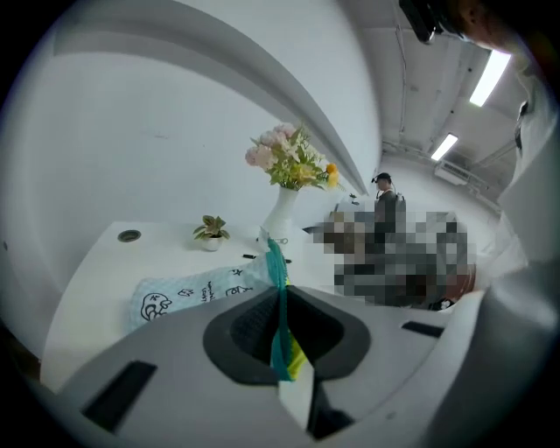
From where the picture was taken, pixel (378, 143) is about two hundred thirty-eight centimetres away.
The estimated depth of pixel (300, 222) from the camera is one hundred thirty-three centimetres.
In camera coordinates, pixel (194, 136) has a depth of forty centimetres.
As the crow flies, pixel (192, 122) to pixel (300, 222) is one hundred sixteen centimetres.
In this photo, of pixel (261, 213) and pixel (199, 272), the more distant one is pixel (261, 213).
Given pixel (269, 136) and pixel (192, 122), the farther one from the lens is pixel (192, 122).
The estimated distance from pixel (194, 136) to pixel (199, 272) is forty-nine centimetres.
